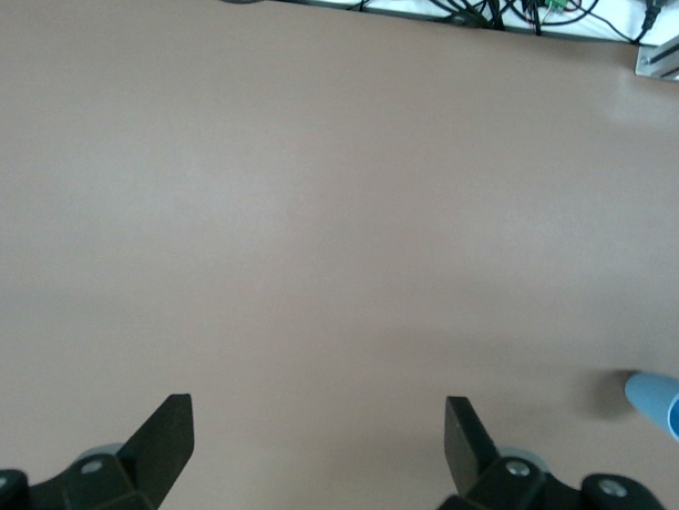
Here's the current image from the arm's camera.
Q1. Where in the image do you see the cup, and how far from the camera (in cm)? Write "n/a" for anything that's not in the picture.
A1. (664,406), 55.7 centimeters

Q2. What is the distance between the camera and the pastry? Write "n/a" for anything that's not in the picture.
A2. n/a

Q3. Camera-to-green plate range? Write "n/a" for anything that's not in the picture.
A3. n/a

